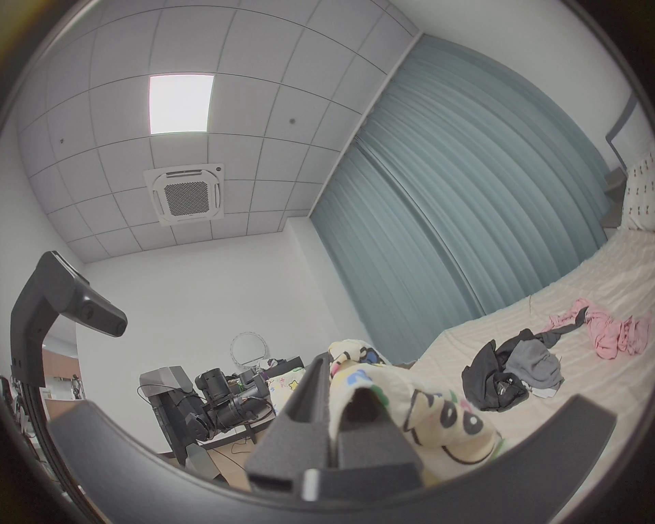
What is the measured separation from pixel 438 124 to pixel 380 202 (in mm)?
1070

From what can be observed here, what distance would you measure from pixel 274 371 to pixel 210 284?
1.566 m

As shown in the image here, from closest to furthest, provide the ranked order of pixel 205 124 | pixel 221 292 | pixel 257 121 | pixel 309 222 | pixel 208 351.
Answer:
pixel 205 124, pixel 257 121, pixel 208 351, pixel 221 292, pixel 309 222

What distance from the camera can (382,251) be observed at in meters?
2.139

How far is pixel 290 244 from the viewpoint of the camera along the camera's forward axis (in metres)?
3.185

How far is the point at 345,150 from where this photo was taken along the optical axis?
2250mm

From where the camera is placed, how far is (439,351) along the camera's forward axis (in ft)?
3.306

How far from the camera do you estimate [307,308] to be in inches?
110.16

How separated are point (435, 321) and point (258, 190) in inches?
110.15

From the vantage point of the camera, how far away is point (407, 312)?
197.8cm

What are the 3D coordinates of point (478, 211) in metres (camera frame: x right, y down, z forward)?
(1.302, -0.436, 1.201)

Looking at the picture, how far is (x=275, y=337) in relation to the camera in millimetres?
2369

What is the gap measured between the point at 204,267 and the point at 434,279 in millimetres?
3110

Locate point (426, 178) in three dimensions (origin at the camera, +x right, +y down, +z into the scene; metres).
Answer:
(0.993, -0.827, 1.512)

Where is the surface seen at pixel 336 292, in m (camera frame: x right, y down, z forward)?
(0.146, 0.476, 2.739)

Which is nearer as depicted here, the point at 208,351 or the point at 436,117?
the point at 436,117

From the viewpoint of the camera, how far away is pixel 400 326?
209.1 cm

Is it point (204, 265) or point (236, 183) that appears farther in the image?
point (204, 265)

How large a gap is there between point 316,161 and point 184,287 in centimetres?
262.8

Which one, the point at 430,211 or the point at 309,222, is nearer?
the point at 430,211

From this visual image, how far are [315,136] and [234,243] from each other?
2127mm

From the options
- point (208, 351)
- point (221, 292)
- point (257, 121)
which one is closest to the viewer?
point (257, 121)

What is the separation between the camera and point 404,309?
2.009 meters
